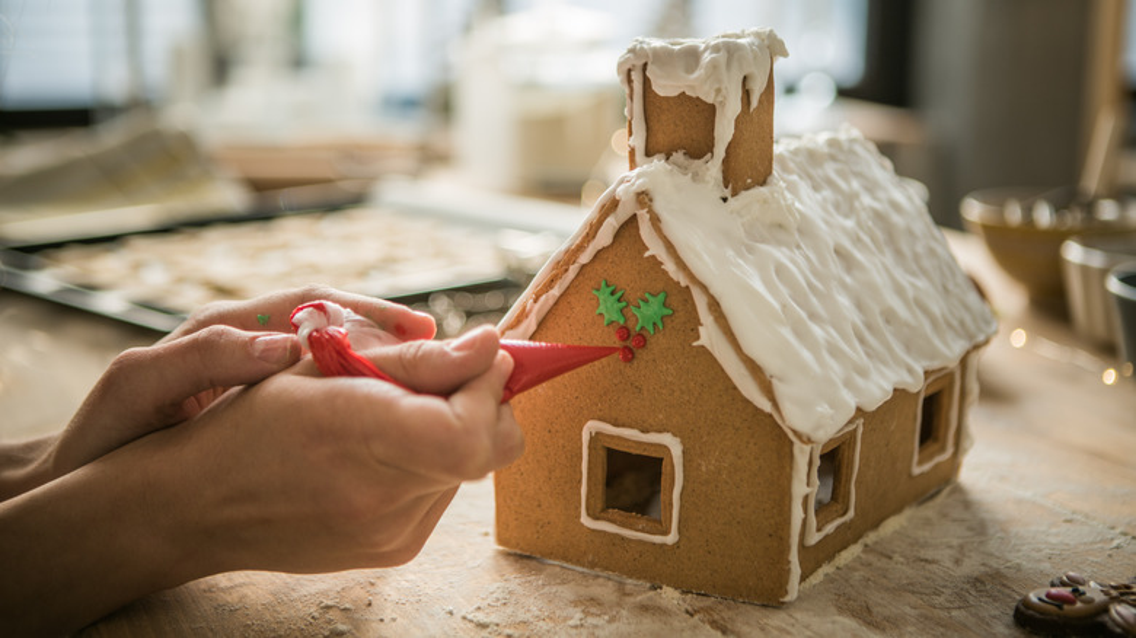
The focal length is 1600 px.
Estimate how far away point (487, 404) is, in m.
0.60
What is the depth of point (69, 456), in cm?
65.6
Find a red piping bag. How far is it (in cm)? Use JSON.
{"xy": [356, 366], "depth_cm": 60.8}
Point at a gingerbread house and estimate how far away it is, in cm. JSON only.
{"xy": [740, 344], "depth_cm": 63.8}
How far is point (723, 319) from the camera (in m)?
0.64
